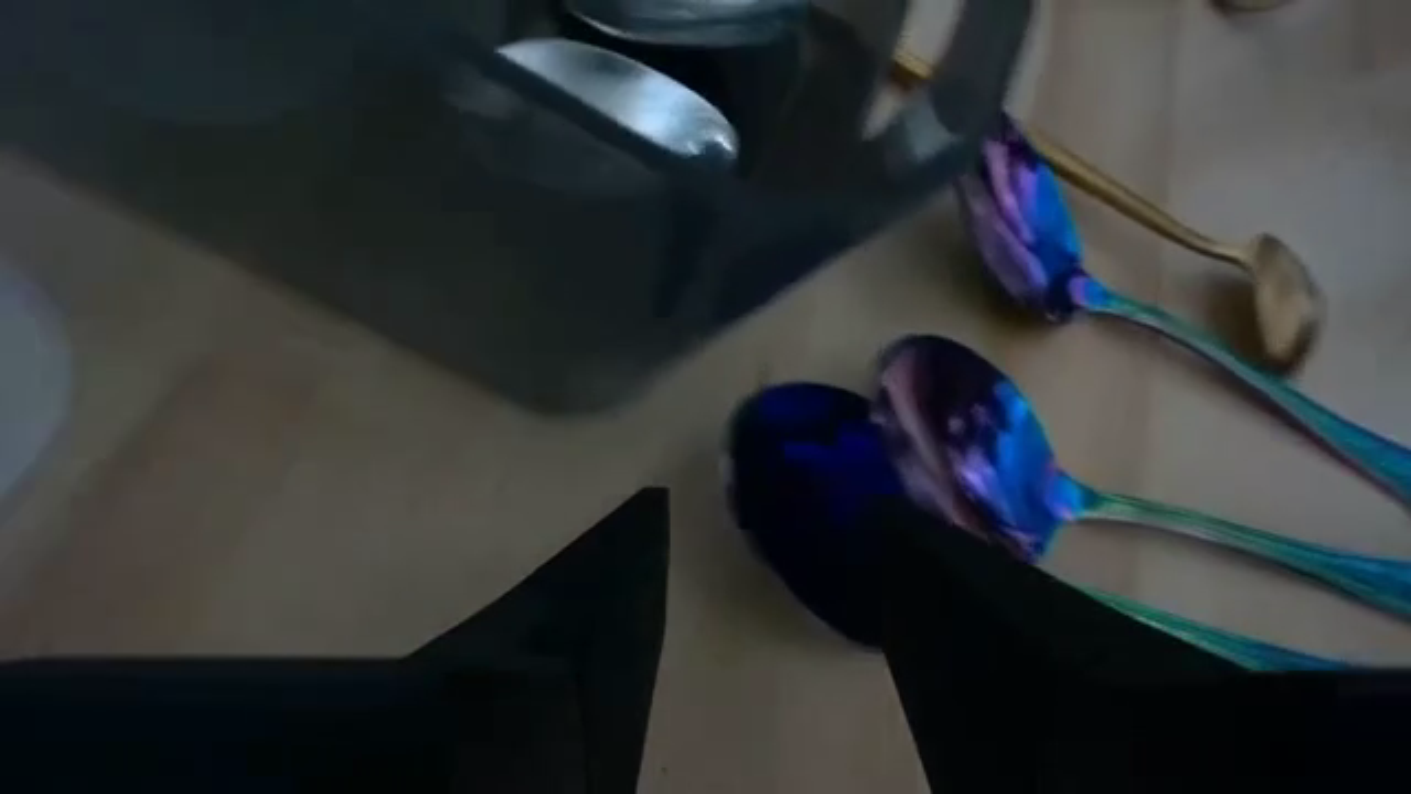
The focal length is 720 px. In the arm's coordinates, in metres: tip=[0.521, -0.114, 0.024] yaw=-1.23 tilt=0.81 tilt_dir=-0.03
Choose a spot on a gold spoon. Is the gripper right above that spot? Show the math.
Gold spoon: pixel (1286, 287)
Going straight down, the gripper lands at: (775, 527)
Gap right in the picture ≈ 0.153 m
Gap up in the picture ≈ 0.076 m
Picture right, in the arm's axes = (cos(yaw), sin(yaw)) = (cos(-1.23), sin(-1.23)) = (0.334, -0.942)
Picture up, in the arm's axes = (-sin(yaw), cos(yaw)) = (0.942, 0.334)
Move = gap right × picture right + gap up × picture up = 0.153 × (0.334, -0.942) + 0.076 × (0.942, 0.334) = (0.123, -0.119) m
Goal = tip + move = (0.521, -0.114) + (0.123, -0.119) = (0.644, -0.233) m
Length of the move = √(0.123² + (-0.119)²) = 0.171 m
Lined up (within 0.02 m)? 0.171 ≥ 0.02, so no
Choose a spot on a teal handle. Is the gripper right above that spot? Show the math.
Teal handle: pixel (1374, 453)
Going straight down, the gripper lands at: (775, 527)
Gap right in the picture ≈ 0.192 m
Gap up in the picture ≈ 0.038 m
Picture right, in the arm's axes = (cos(yaw), sin(yaw)) = (cos(-1.23), sin(-1.23)) = (0.334, -0.942)
Picture up, in the arm's axes = (-sin(yaw), cos(yaw)) = (0.942, 0.334)
Move = gap right × picture right + gap up × picture up = 0.192 × (0.334, -0.942) + 0.038 × (0.942, 0.334) = (0.100, -0.168) m
Goal = tip + move = (0.521, -0.114) + (0.100, -0.168) = (0.621, -0.282) m
Length of the move = √(0.100² + (-0.168)²) = 0.196 m
Lined up (within 0.02 m)? 0.196 ≥ 0.02, so no
